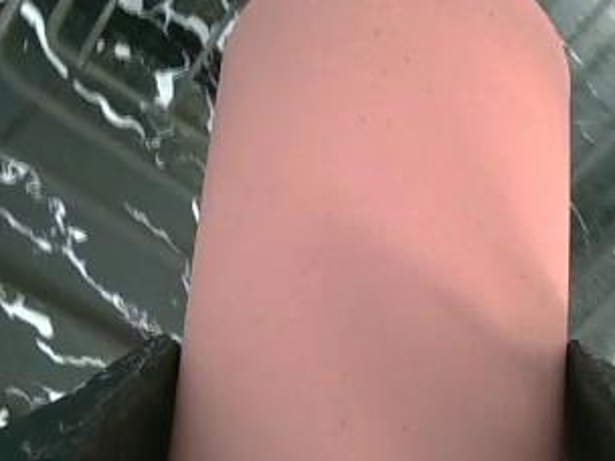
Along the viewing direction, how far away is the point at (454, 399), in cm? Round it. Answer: 11 centimetres, roughly.
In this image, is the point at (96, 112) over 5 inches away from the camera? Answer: yep
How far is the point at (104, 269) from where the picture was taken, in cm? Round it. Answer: Maybe 31 centimetres.
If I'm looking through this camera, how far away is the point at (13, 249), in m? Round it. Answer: Roughly 0.31 metres.
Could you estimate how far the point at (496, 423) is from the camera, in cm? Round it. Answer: It's about 11 centimetres away.
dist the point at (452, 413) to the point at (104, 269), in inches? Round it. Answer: roughly 9 inches
